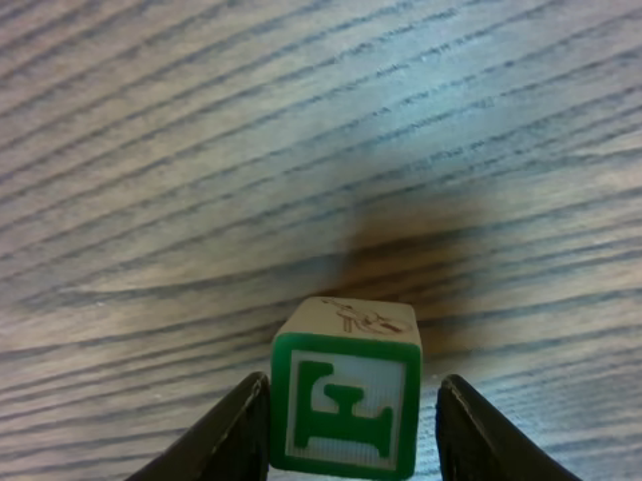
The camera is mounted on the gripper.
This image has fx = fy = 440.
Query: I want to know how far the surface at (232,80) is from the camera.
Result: 0.114 m.
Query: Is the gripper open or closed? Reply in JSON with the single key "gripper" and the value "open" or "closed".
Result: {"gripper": "open"}
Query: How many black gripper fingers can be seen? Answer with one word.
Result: Two
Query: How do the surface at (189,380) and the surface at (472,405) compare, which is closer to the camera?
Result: The surface at (472,405).
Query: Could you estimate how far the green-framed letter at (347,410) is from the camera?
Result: 0.081 m.
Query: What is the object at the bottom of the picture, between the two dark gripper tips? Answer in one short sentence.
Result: It is a wooden block with a green letter and a green border on its face.
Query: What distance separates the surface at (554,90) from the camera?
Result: 0.102 m.
